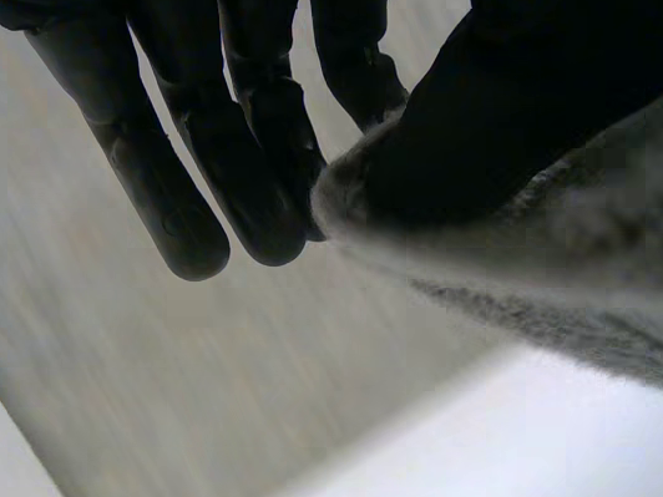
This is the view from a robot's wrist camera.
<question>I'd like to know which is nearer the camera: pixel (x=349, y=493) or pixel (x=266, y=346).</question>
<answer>pixel (x=349, y=493)</answer>
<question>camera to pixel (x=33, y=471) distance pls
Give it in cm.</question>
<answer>56.8cm</answer>
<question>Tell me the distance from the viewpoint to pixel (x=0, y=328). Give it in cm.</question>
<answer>60.6cm</answer>
